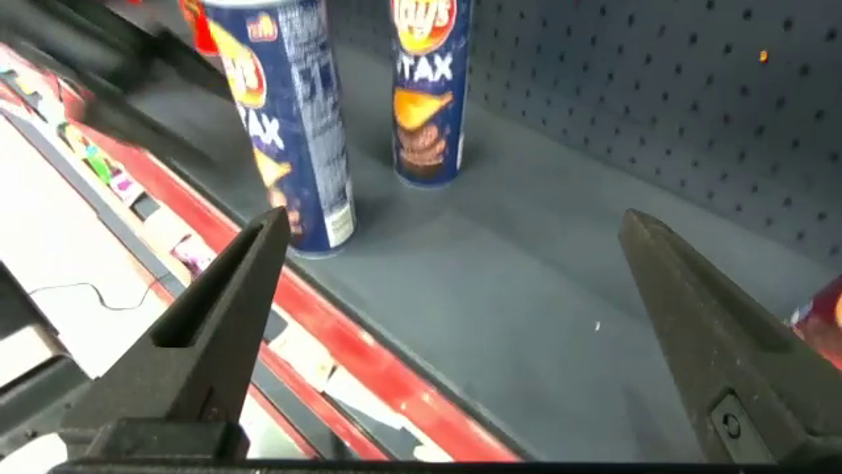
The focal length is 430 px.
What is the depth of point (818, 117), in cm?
31.4
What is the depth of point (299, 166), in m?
0.270
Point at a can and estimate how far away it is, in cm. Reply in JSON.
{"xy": [270, 33], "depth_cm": 20.5}
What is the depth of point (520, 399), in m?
0.281
